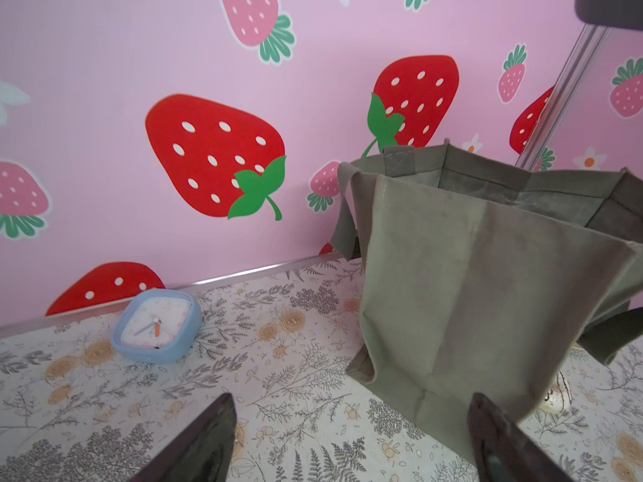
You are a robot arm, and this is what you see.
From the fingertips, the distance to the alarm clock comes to 15 in.
